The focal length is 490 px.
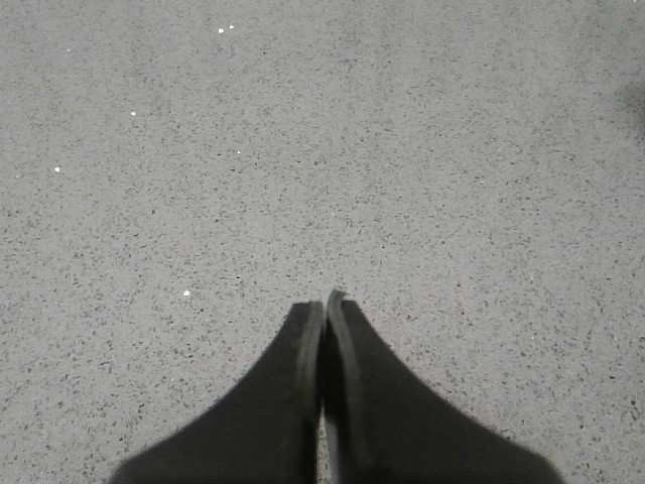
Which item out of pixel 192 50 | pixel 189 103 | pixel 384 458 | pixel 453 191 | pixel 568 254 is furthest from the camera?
pixel 192 50

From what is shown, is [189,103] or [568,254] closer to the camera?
[568,254]

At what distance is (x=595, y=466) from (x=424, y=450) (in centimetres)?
25.3

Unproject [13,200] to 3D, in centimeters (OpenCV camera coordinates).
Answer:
(-23.4, -1.5, 37.6)

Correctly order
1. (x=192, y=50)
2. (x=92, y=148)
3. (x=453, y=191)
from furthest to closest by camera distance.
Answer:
1. (x=192, y=50)
2. (x=92, y=148)
3. (x=453, y=191)

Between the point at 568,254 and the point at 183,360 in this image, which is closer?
the point at 183,360

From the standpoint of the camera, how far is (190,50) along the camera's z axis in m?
0.48

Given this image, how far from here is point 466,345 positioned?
298mm

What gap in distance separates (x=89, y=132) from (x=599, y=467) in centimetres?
42.5

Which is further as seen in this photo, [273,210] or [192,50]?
[192,50]

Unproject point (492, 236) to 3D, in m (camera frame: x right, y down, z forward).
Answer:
(0.117, 0.012, 0.342)

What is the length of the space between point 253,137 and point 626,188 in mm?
285

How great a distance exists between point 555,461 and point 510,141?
9.13 inches

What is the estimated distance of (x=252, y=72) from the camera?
1.495 feet

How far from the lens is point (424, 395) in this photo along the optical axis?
0.08 meters

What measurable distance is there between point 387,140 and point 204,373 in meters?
0.22

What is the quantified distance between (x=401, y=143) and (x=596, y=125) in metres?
0.16

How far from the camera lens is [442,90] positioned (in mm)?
432

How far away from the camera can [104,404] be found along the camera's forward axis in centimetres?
28.5

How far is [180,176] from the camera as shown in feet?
1.26

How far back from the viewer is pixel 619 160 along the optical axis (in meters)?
0.38

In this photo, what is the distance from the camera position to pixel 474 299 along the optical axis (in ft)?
1.03

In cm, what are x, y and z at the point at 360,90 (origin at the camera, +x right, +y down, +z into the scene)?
(3.2, -11.4, 43.5)
